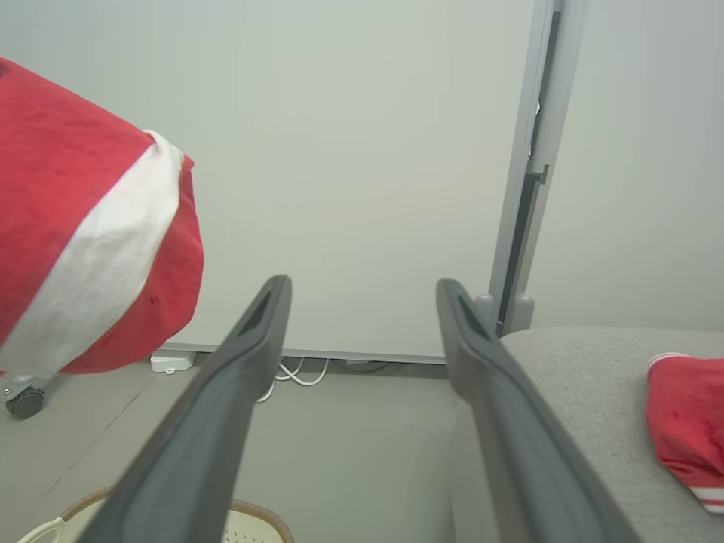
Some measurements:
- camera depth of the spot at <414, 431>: 73.5 cm
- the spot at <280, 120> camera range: 64.0 cm
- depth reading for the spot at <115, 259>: 15.6 cm
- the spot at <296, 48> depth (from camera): 59.1 cm
